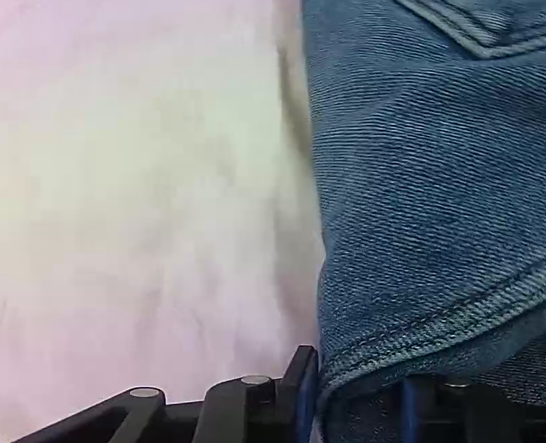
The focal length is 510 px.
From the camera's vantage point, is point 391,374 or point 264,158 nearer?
point 391,374

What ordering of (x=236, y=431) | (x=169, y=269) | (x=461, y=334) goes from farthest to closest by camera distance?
(x=169, y=269) > (x=461, y=334) > (x=236, y=431)

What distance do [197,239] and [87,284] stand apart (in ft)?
0.151

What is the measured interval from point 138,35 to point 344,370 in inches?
7.54

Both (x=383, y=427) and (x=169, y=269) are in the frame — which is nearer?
(x=383, y=427)

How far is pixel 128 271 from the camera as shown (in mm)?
180

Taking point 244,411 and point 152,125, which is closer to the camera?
point 244,411

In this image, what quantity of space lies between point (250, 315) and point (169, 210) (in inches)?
2.02

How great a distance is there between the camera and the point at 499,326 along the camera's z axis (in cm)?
10.7

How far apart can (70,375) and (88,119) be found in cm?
11.0

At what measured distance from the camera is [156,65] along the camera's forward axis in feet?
0.725

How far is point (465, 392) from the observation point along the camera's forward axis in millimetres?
96

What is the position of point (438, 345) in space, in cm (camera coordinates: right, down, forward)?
(3.6, 2.8, 10.7)

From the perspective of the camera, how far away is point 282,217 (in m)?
0.180

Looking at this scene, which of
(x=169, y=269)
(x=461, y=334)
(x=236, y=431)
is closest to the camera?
(x=236, y=431)

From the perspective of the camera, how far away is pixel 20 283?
0.613ft

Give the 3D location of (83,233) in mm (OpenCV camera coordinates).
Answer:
(-75, 4, 190)

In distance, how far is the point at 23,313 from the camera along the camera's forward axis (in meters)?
0.182

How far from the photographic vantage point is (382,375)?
0.111m

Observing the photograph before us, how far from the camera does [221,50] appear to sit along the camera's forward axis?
0.716 ft

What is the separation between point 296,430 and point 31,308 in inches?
5.19

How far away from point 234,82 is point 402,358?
0.142 meters

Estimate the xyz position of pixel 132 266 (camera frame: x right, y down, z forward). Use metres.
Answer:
(-0.052, 0.016, 0.181)
